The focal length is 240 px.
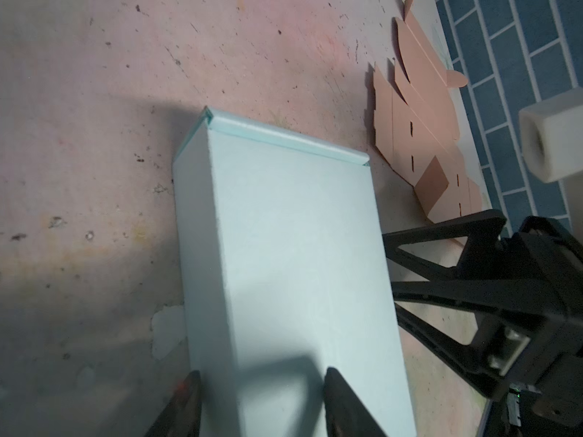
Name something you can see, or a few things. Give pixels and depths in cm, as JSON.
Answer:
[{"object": "box", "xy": [284, 246], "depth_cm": 9.7}]

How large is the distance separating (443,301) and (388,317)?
3.4 centimetres

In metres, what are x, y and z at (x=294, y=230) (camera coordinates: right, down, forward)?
(0.000, 0.005, 0.102)

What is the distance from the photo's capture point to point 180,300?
103 millimetres

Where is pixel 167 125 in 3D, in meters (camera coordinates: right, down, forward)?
(-0.062, -0.042, 0.117)

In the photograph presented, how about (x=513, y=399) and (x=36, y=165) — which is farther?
(x=513, y=399)

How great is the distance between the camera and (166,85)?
0.398ft

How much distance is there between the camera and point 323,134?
0.203 m

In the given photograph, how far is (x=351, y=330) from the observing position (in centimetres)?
11.2

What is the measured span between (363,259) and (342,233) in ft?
0.061

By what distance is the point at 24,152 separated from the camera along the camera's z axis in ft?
0.257

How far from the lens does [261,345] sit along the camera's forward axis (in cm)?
8.0

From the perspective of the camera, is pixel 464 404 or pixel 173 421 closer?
pixel 173 421

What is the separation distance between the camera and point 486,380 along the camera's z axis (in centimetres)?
14.3

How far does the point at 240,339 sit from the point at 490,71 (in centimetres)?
71.2

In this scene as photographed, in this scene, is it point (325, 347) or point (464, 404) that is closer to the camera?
point (325, 347)

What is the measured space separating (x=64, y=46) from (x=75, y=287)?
0.301 feet

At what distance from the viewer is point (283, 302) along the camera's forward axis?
0.294ft
